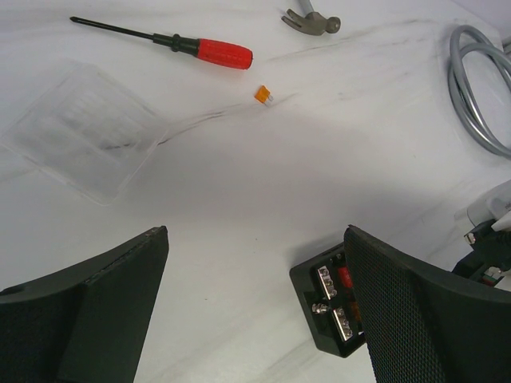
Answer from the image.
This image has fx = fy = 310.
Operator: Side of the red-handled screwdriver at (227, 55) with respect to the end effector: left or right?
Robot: left
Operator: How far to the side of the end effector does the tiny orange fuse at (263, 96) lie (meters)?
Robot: right 0.015
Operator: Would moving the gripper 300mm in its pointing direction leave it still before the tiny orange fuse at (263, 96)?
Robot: No
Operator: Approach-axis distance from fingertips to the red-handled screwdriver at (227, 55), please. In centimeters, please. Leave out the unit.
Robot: 22.3
